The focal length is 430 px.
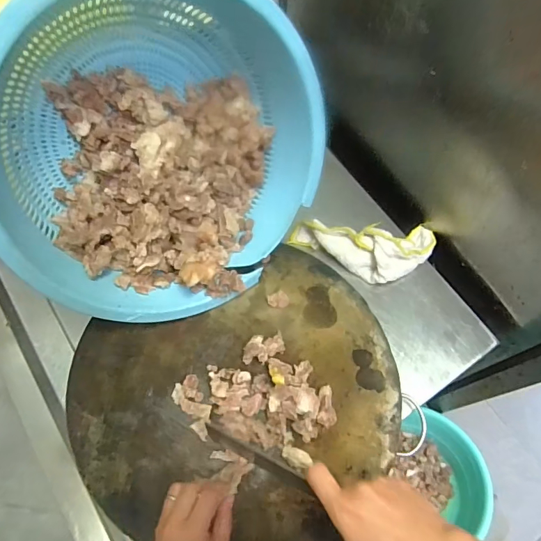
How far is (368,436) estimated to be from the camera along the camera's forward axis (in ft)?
1.667

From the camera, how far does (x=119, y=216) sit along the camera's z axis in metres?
0.506

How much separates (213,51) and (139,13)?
3.51 inches

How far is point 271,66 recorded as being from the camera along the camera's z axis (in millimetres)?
491

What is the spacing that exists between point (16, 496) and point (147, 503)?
1.497ft

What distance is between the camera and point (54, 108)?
0.482 metres

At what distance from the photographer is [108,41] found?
1.571 ft

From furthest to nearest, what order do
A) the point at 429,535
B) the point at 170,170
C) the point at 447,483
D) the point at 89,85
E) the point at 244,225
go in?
the point at 447,483, the point at 244,225, the point at 170,170, the point at 89,85, the point at 429,535

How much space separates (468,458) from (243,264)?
685mm

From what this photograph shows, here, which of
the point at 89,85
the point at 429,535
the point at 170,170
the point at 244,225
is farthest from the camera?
the point at 244,225

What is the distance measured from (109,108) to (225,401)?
1.215 feet

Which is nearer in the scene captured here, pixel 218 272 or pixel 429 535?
pixel 429 535

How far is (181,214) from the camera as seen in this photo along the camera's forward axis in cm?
53.7

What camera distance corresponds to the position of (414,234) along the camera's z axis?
0.659 meters

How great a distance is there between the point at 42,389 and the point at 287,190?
1.390 ft

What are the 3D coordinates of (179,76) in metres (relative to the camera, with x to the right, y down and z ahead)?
(-0.111, -0.238, 0.531)

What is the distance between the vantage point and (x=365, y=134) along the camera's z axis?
69.3 cm

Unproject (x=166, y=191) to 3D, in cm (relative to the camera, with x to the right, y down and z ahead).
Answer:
(-13.1, -9.9, 54.0)

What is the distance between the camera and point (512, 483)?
1.293 meters

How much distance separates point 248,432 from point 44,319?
0.327 meters

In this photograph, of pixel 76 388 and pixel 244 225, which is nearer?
pixel 76 388

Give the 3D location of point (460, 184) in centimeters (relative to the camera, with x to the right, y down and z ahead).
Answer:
(25.1, -11.4, 56.3)

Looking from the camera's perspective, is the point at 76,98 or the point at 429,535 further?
the point at 76,98
